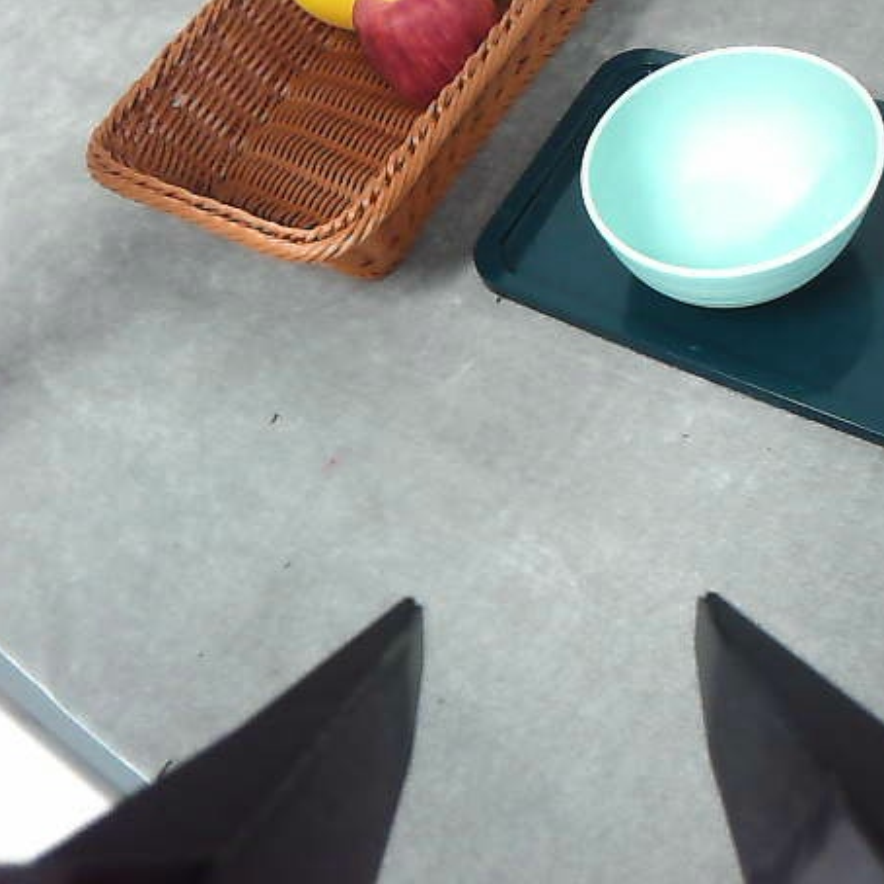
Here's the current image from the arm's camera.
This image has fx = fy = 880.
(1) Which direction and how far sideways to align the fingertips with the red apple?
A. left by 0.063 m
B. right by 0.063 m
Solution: A
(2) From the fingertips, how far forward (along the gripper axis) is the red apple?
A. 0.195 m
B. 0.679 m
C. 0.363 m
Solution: C
